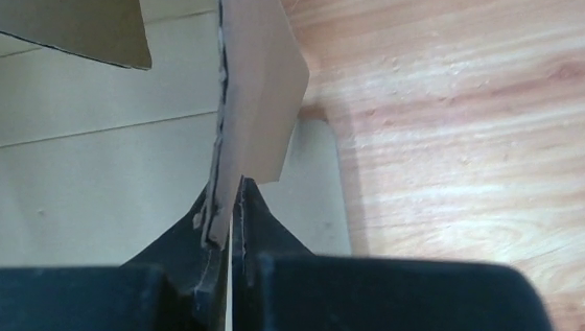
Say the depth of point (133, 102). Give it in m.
0.270

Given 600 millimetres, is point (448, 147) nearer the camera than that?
yes

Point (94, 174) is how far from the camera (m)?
0.284

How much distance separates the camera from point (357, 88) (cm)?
25.7

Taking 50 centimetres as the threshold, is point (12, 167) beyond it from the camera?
no

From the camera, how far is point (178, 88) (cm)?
26.6

